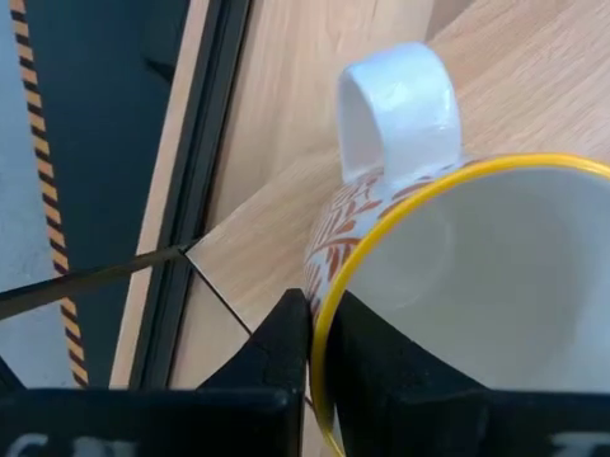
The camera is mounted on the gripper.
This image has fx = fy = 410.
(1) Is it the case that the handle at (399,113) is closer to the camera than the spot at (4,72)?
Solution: yes
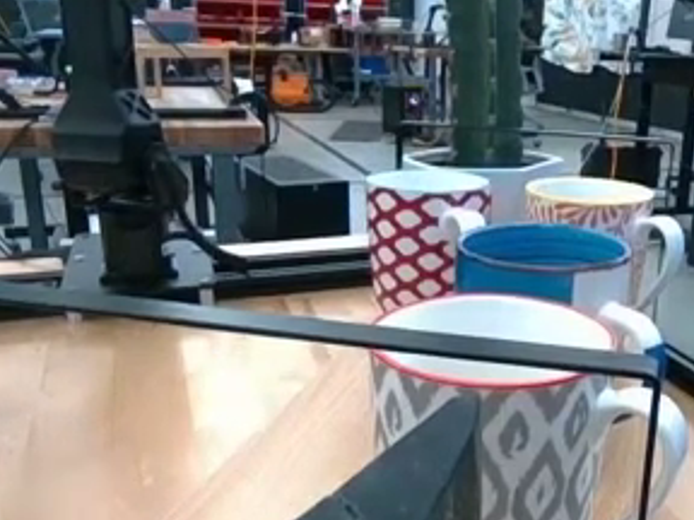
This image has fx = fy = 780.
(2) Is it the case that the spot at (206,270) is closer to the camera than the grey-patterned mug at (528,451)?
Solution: no
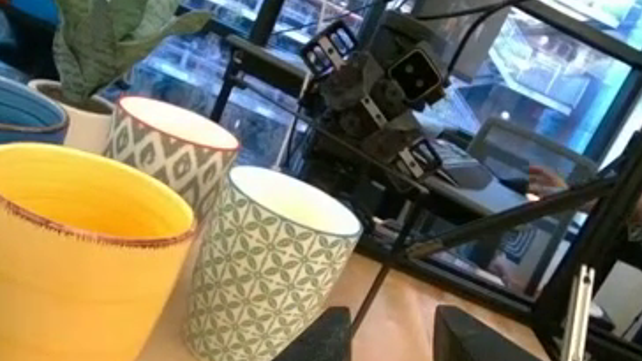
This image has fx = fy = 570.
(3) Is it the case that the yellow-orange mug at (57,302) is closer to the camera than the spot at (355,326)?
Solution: yes
